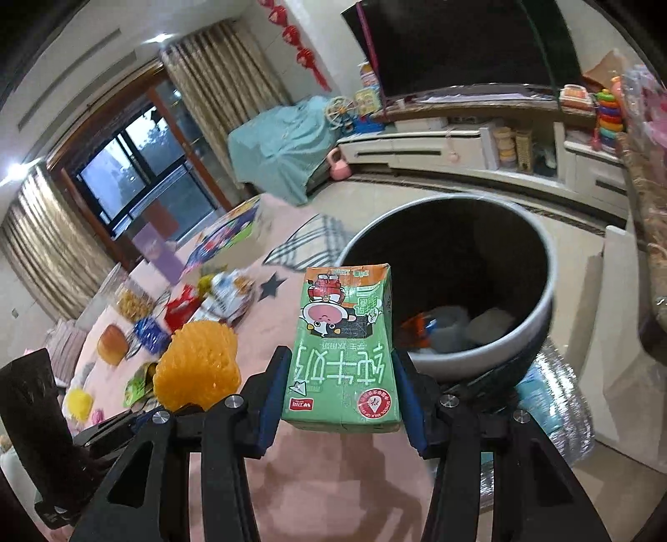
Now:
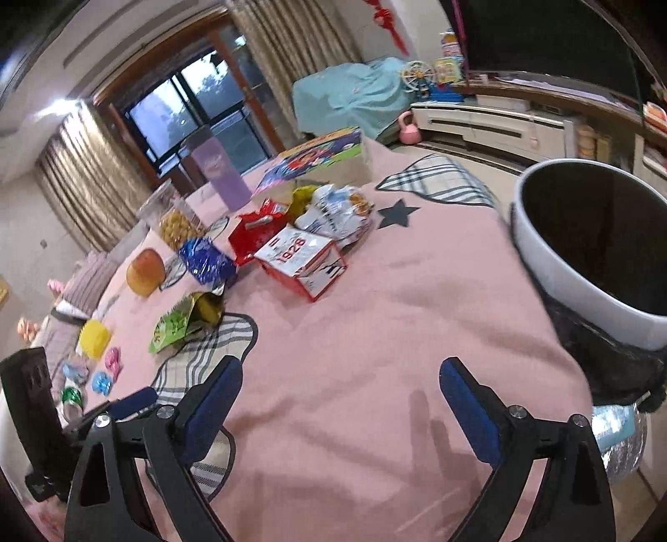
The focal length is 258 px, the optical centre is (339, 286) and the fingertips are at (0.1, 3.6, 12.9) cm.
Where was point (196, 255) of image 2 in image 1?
[144, 333]
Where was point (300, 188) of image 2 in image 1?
[203, 278]
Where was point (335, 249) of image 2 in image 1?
[226, 324]
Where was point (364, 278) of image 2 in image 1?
[244, 344]
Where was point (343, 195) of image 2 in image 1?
[230, 280]
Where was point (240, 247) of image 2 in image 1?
[172, 325]
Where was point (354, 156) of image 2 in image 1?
[246, 237]
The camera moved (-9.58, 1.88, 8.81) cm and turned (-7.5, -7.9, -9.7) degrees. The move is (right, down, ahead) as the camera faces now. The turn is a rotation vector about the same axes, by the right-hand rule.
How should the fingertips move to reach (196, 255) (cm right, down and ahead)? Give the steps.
Same point in image 1: (144, 333)
Lens distortion: too large to triangulate
Depth ≈ 28.0 cm
Right of the camera ≈ -17.6 cm
Down from the camera ≈ -3.9 cm
Offset = (right, down, depth) - fingertips = (-17.6, -3.9, 28.0) - (0.1, 3.6, 12.9) = (-17.7, -7.5, 15.1) cm
Between the fingers? no
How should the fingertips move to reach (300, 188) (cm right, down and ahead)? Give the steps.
Same point in image 1: (203, 278)
Lens distortion: too large to triangulate
Depth ≈ 25.1 cm
Right of the camera ≈ -4.0 cm
Down from the camera ≈ -10.2 cm
Offset = (right, down, depth) - fingertips = (-4.0, -10.2, 25.1) - (0.1, 3.6, 12.9) = (-4.1, -13.8, 12.2) cm
Between the fingers? no
